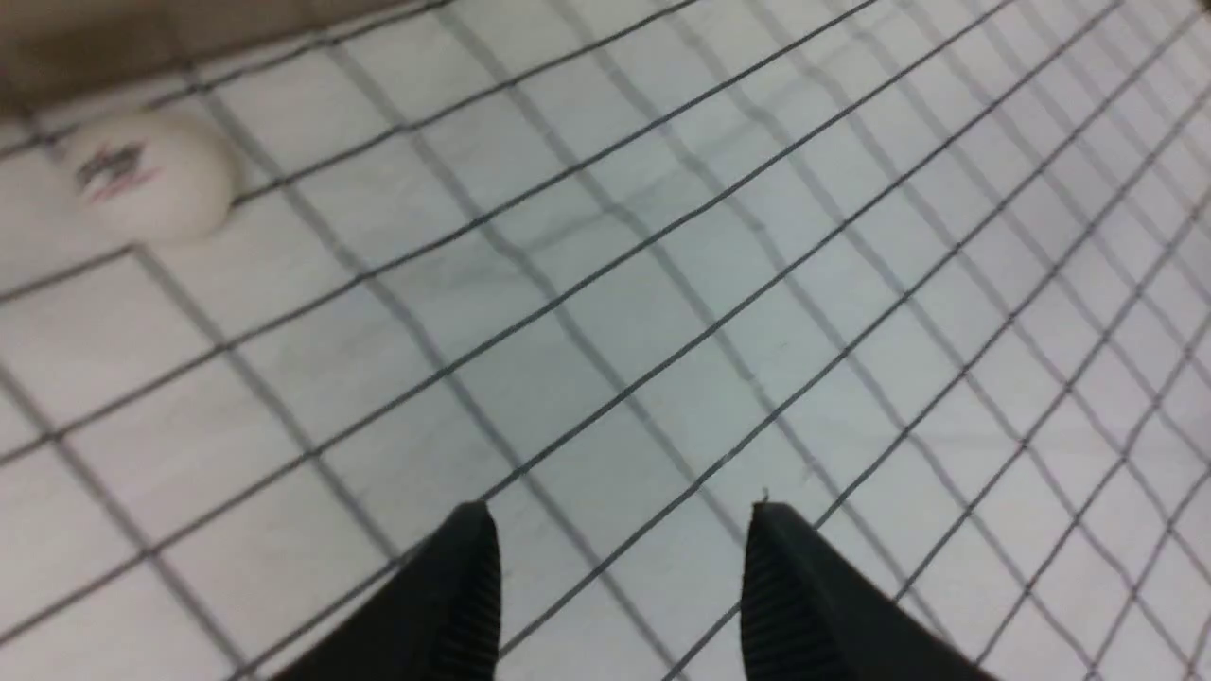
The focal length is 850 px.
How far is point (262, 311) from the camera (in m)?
0.253
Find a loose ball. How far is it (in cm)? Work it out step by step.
Pixel: (151, 174)
Edges: (141, 114), (165, 242)
Apparent size = sqrt((165 - 141)^2 + (242 - 114)^2) = 130 px
Physical size ≈ 3.5 cm
Depth = focal length * physical size / apparent size = 850 * 3.5 / 130 = 22.9 cm
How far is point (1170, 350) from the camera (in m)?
0.457
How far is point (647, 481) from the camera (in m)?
0.287
